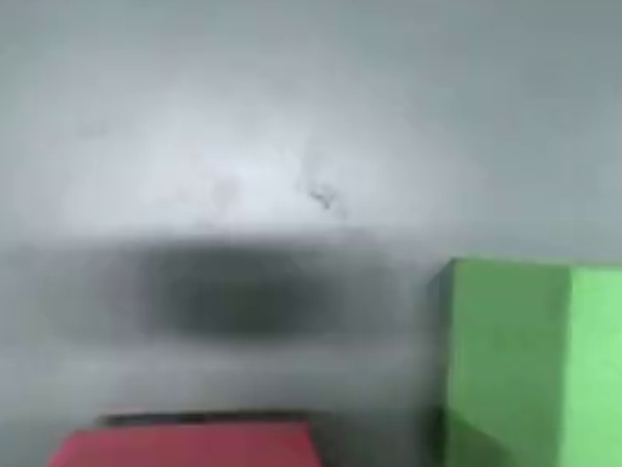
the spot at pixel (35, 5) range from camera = 17.5 cm
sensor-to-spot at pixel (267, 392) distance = 18.1 cm
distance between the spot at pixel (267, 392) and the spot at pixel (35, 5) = 12.7 cm
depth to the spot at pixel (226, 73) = 18.1 cm
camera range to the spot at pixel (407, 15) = 18.6 cm
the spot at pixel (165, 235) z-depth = 17.8 cm
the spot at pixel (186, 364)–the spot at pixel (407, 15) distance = 11.5 cm
